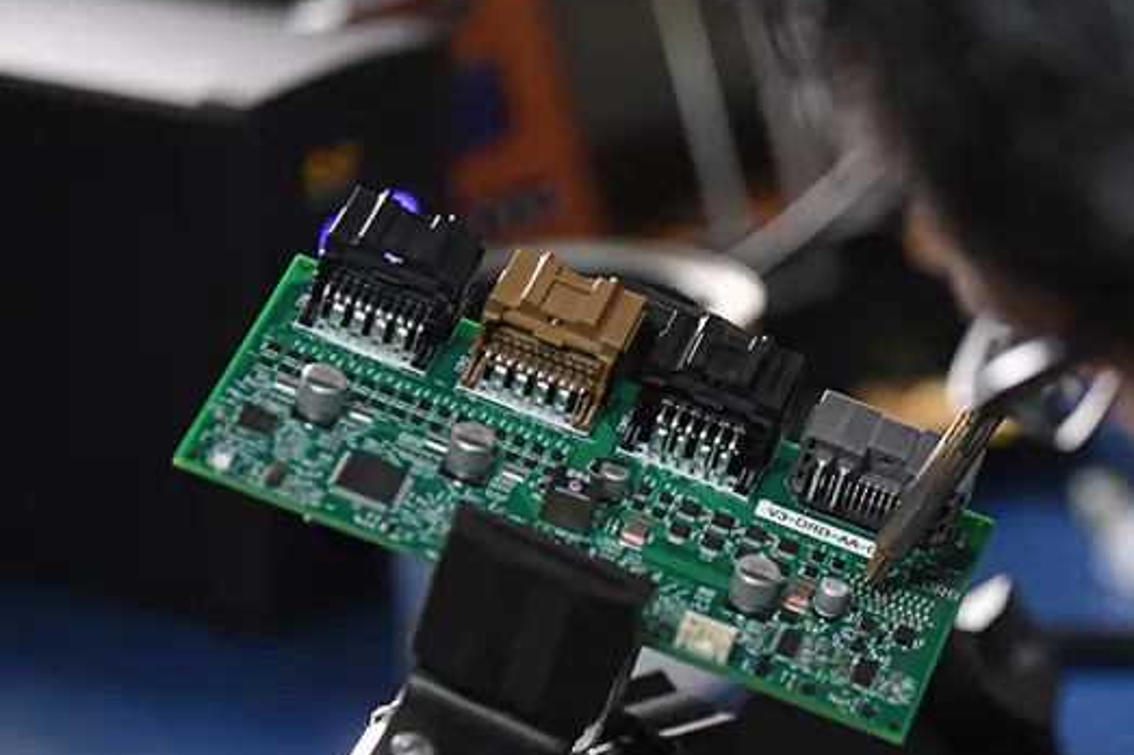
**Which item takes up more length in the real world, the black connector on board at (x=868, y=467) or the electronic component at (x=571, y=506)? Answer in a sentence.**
The electronic component is bigger.

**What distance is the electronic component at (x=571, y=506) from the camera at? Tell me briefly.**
About 79.5 centimetres from the camera.

